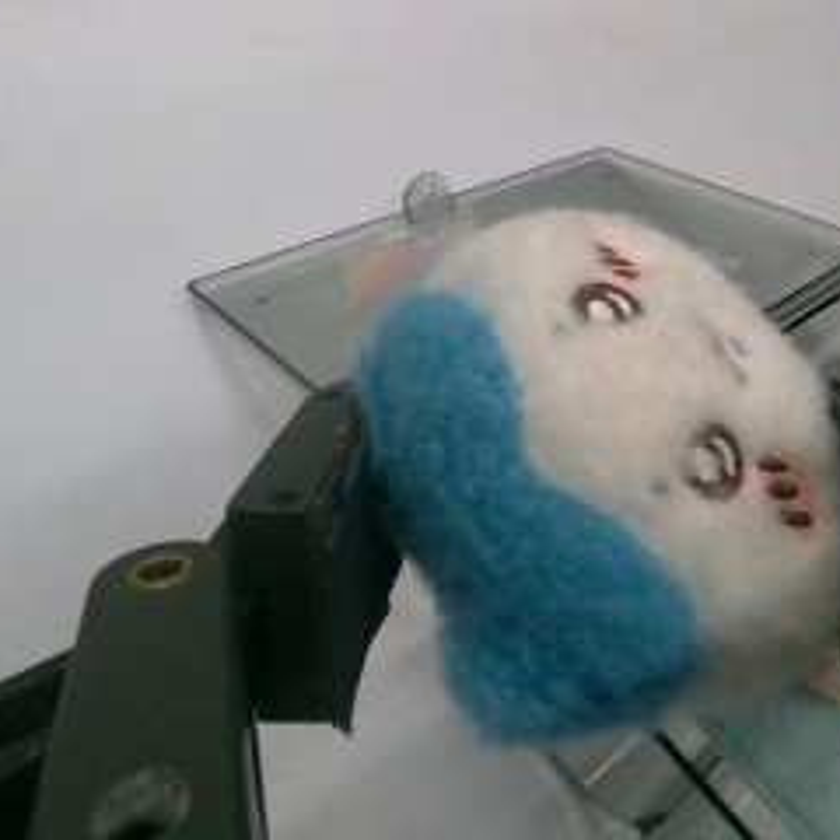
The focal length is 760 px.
Operator: If the camera pans left, will the blue fluffy mass drift toward the middle of the frame?
Robot: no
Operator: If you read the photo like a line of Hebrew text, does the blue fluffy mass come after or before the middle?
Robot: before
